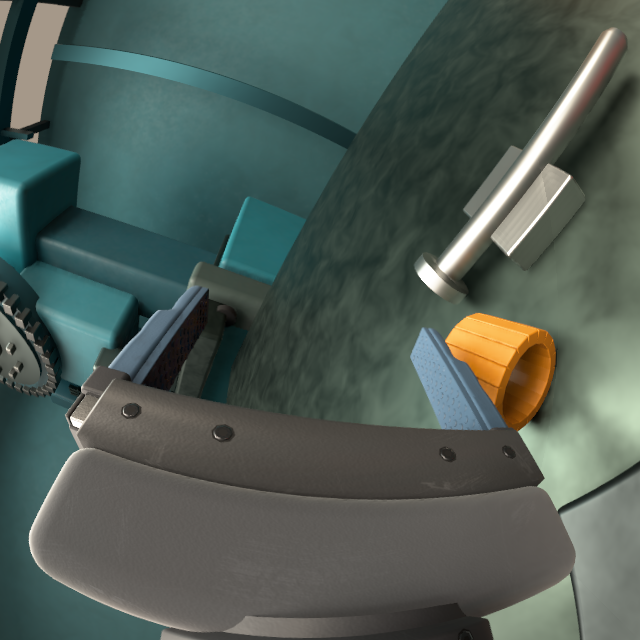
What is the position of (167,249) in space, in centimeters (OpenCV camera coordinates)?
(-92.5, -42.8, 164.8)

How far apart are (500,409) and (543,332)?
0.163ft

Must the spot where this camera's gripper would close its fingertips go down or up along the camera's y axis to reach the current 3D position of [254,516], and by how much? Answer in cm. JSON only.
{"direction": "down", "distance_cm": 2.9}

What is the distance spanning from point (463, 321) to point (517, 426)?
7.4cm

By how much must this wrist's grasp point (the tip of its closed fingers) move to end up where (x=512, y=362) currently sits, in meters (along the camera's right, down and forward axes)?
(0.099, 0.019, -0.022)

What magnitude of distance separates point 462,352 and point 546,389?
0.068 metres

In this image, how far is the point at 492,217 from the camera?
0.636 feet

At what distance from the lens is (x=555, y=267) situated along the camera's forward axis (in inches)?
6.70

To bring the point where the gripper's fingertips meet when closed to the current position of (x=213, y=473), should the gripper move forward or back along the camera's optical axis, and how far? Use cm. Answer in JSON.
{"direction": "back", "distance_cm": 10.6}

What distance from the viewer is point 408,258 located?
0.351 m

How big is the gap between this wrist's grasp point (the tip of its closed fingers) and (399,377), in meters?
0.180

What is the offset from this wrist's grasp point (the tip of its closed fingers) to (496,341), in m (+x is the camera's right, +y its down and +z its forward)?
(0.097, 0.009, -0.009)

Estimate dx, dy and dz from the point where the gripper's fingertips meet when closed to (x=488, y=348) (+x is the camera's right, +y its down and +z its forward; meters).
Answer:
(0.092, 0.013, -0.008)

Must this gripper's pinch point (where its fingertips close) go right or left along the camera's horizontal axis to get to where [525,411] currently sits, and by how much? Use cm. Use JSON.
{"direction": "right", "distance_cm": 13.0}

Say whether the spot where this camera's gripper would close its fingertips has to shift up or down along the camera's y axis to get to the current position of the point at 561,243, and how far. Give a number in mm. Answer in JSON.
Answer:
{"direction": "up", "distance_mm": 58}

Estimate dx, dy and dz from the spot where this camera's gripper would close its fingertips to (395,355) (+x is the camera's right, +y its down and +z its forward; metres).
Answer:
(0.084, 0.036, 0.167)

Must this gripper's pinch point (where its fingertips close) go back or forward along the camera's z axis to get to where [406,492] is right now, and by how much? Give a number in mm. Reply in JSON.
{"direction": "back", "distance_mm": 101}

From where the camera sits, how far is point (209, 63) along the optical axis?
85.45 inches

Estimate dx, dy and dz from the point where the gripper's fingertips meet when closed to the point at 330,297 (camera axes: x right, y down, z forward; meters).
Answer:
(0.021, -0.042, 0.384)

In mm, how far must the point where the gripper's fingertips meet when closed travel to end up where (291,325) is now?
549
